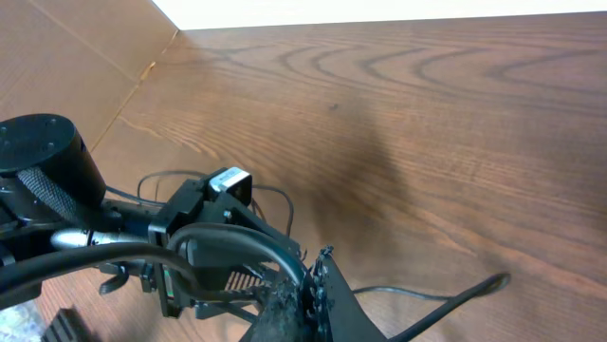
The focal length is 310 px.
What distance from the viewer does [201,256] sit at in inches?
7.94

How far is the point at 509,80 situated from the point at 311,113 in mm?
289

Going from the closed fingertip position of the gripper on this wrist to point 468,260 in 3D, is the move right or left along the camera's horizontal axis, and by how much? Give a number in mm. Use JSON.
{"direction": "right", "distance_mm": 180}

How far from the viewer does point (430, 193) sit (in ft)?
1.246

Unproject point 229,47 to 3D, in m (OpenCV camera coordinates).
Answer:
(-0.181, -0.309, 0.775)

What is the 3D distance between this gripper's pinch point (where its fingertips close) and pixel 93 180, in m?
0.194

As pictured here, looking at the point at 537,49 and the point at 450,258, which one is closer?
the point at 450,258

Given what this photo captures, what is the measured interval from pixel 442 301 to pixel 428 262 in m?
0.042

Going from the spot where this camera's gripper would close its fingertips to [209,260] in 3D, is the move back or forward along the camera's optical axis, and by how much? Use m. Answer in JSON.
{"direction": "forward", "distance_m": 0.110}

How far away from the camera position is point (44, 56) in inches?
29.40

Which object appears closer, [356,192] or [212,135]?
[356,192]

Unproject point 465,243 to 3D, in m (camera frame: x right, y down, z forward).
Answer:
(0.181, 0.082, 0.337)

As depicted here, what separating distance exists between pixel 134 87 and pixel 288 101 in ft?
1.976

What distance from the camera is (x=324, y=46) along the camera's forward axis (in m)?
0.600

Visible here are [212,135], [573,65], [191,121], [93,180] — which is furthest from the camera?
[191,121]

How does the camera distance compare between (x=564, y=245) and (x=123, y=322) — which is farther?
(x=123, y=322)

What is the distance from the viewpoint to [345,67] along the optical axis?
547 millimetres

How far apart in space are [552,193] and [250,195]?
0.317 m

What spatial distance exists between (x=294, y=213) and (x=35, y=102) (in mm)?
754

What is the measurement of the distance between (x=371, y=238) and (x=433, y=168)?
0.120 meters

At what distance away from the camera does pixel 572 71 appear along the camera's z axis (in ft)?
1.196

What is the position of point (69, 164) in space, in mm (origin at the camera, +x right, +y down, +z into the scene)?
(-147, -3, 194)

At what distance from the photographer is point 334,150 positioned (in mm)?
477

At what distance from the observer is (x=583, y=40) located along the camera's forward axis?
1.228 ft

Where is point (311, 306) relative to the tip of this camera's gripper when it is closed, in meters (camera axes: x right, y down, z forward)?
(0.003, -0.004, -0.025)

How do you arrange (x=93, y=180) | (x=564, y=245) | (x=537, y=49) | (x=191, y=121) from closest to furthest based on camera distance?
(x=93, y=180) < (x=564, y=245) < (x=537, y=49) < (x=191, y=121)

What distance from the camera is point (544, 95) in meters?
0.367
